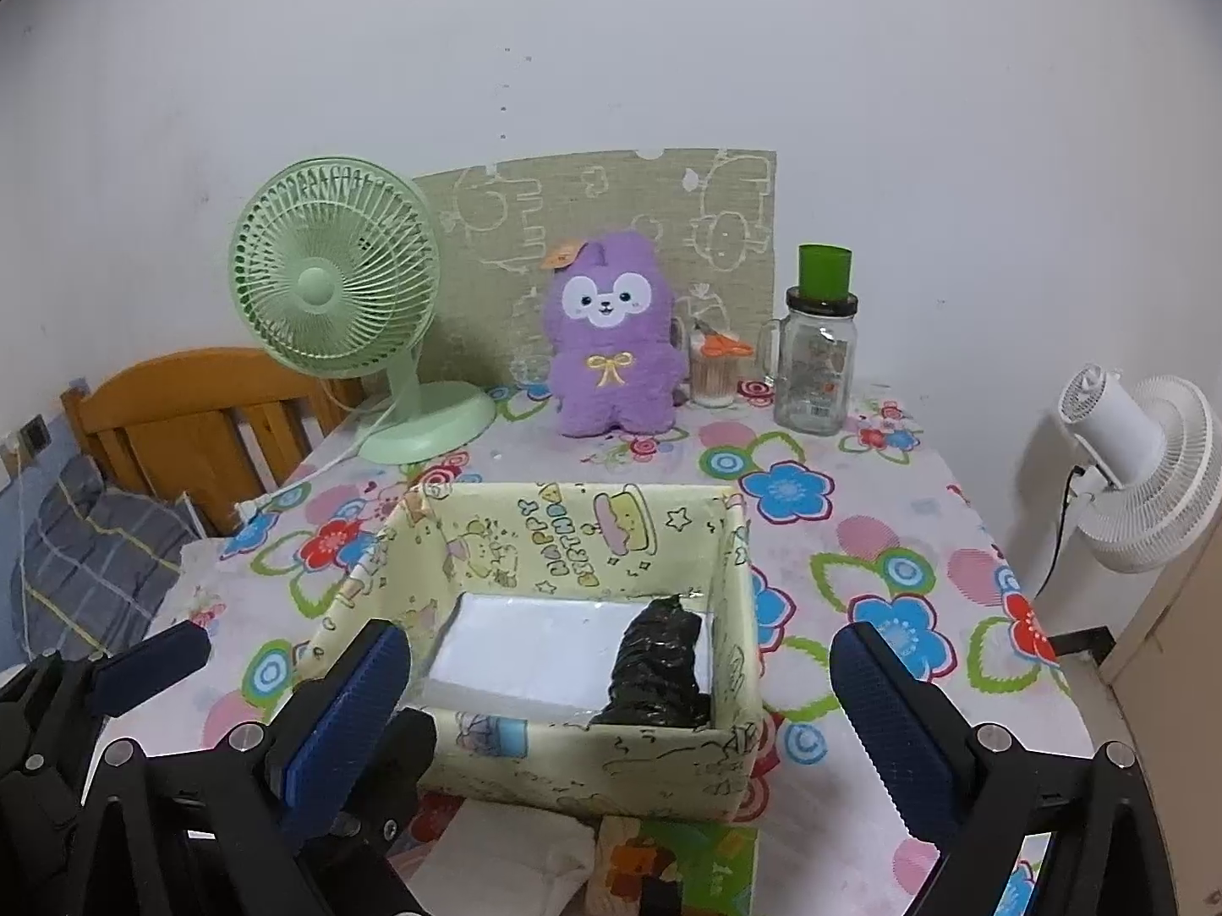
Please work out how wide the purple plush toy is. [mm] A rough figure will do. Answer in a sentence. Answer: From the image, the width of the purple plush toy is estimated at 128 millimeters.
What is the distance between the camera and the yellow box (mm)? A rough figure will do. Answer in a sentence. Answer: From the lens, the yellow box is about 177 millimeters away.
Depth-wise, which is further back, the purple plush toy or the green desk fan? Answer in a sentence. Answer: Of the pair the purple plush toy and the green desk fan, the one farther out is the purple plush toy.
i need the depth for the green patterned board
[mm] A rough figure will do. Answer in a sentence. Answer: The camera is separated from the green patterned board by 529 millimeters.
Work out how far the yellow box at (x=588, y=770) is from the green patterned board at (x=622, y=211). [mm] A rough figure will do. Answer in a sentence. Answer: The vector from the yellow box to the green patterned board has a length of 540 millimeters.
